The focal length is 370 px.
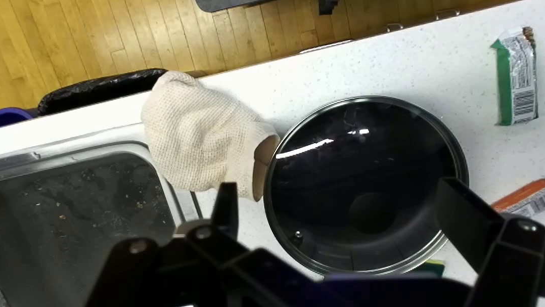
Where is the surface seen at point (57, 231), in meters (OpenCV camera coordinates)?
(-0.455, 0.165, 0.775)

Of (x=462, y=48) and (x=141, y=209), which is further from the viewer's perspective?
(x=141, y=209)

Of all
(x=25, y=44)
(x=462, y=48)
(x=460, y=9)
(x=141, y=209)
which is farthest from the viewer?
(x=25, y=44)

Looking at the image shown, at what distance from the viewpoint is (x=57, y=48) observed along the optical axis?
4.694ft

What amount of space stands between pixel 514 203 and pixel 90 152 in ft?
2.127

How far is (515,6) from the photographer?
1.602 feet

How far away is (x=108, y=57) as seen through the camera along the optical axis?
1436 mm

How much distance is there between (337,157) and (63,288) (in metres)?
0.678

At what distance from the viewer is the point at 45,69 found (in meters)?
1.456

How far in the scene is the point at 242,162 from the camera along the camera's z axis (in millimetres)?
493

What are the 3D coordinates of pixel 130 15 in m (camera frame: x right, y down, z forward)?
(-0.537, -0.518, 1.385)

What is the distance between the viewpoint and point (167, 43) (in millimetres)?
1414

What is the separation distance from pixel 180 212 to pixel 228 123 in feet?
0.609

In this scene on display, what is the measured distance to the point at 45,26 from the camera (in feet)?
4.607

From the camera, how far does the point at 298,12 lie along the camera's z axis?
4.470 feet

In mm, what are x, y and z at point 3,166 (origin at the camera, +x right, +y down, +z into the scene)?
(-426, 21, 580)

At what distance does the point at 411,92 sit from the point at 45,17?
1.436m

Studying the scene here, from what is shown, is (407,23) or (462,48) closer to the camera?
(462,48)

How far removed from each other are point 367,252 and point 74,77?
1.366 metres

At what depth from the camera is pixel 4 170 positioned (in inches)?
23.08

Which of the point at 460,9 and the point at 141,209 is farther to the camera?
the point at 460,9

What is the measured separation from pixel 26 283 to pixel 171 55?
3.114ft

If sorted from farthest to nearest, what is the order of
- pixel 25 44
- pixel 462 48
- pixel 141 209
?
pixel 25 44 > pixel 141 209 > pixel 462 48
